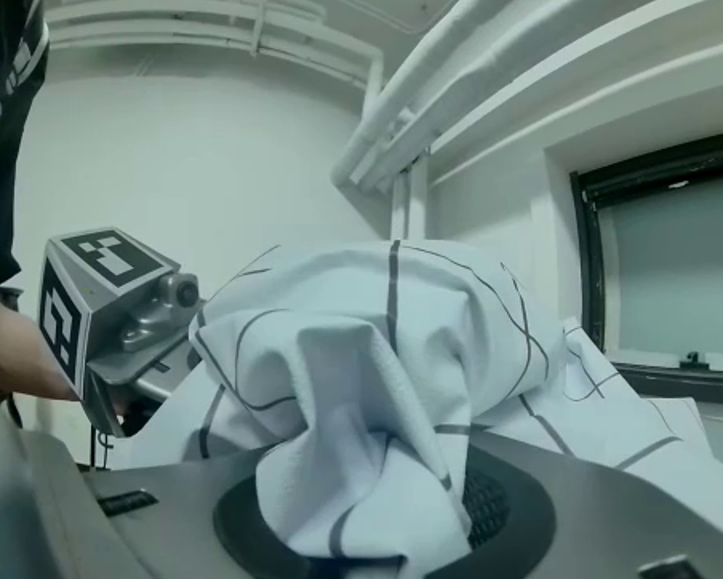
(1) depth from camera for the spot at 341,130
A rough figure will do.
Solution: 5 ft.
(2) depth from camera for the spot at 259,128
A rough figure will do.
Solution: 4 ft.
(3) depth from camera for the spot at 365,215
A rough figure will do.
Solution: 5 ft.
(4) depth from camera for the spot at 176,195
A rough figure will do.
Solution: 4 ft.
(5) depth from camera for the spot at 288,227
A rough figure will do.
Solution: 4 ft.
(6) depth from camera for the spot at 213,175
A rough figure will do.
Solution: 4 ft.
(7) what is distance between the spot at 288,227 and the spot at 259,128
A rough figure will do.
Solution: 2 ft.
